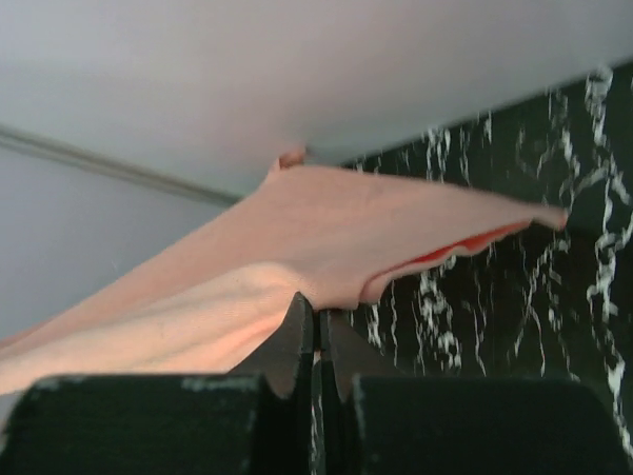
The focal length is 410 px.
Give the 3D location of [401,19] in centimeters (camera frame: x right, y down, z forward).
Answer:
(8.7, -22.3, 42.2)

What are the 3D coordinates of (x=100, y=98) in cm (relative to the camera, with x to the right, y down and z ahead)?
(-31.4, -20.2, 60.4)

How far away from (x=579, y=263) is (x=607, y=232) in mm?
43

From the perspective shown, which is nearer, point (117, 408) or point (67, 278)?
point (117, 408)

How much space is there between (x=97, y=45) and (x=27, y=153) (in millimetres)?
383

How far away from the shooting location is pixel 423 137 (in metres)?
0.652

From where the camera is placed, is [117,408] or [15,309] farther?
[15,309]

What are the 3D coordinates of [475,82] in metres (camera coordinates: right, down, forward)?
(0.201, -0.195, 0.519)

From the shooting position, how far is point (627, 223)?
0.421 m

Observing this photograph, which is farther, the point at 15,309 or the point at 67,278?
the point at 67,278

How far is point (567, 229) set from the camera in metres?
0.465

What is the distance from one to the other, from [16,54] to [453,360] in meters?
0.676

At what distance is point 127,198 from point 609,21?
82.9 centimetres

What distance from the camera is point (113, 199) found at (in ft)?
2.754

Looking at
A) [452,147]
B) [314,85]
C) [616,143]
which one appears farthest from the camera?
[452,147]

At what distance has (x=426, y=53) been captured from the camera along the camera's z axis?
1.544ft

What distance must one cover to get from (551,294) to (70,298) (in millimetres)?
792

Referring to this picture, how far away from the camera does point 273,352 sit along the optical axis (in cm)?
9.0

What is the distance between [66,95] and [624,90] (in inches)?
28.32

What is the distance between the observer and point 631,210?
422 mm

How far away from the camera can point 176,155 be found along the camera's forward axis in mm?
795

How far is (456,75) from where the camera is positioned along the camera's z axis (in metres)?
0.507

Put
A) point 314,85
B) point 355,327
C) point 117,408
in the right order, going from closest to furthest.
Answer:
point 117,408
point 314,85
point 355,327
